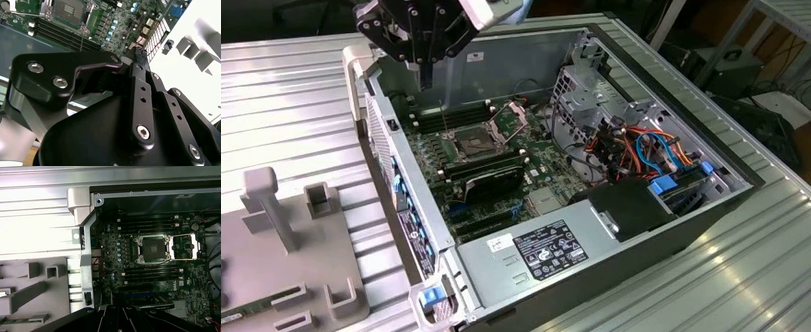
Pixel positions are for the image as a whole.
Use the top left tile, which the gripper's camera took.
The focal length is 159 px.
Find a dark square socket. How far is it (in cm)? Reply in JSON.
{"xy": [69, 9], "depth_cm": 30.8}
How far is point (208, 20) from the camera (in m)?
0.323
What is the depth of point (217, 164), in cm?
8.8
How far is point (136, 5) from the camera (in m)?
0.294
